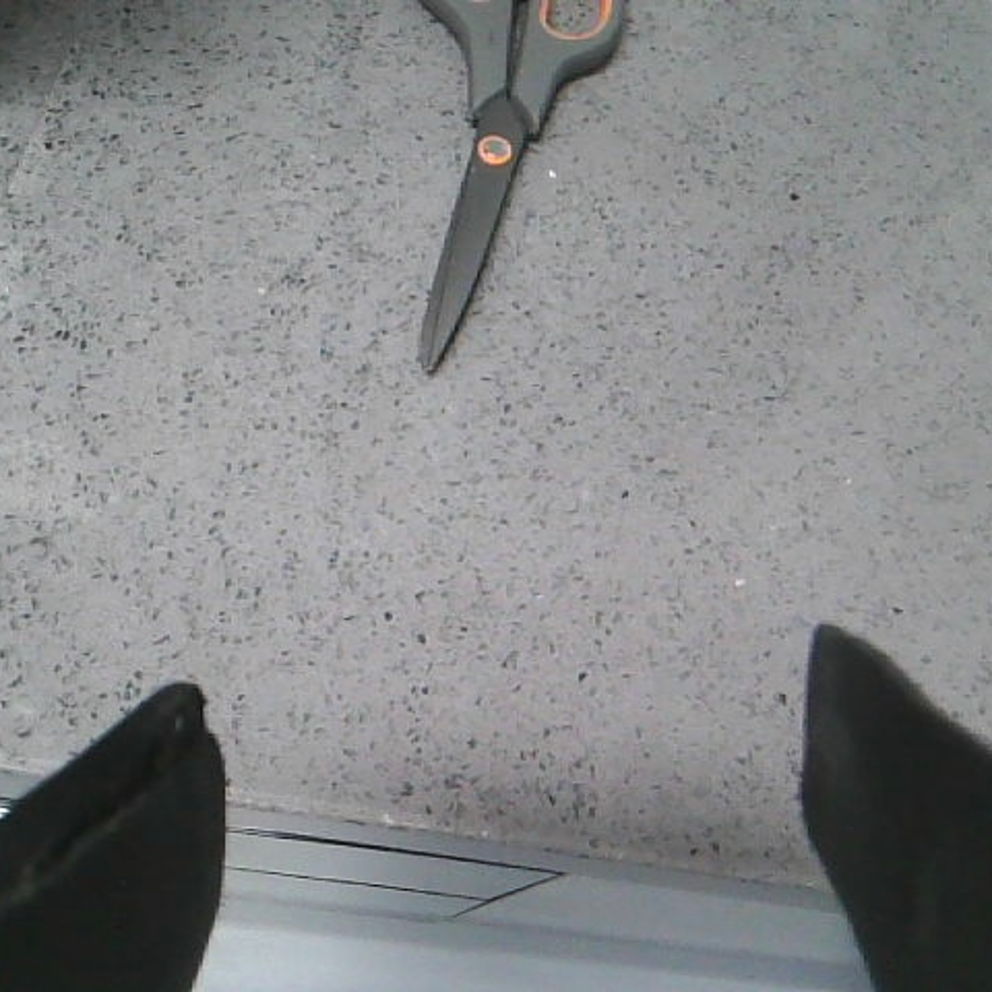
### Compute the distance between the fingertips and the scissors. Answer in cm.
Approximately 27.2 cm.

